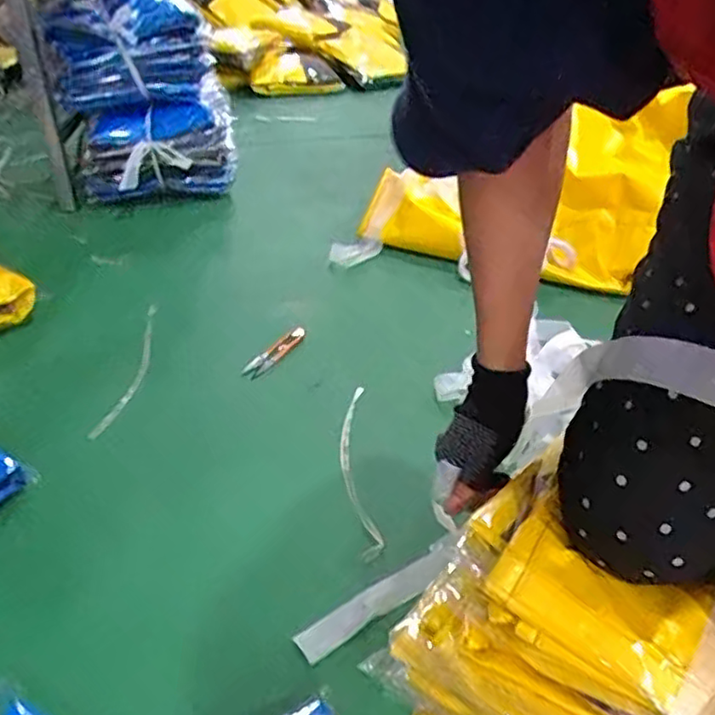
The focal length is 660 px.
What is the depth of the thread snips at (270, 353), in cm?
90.2
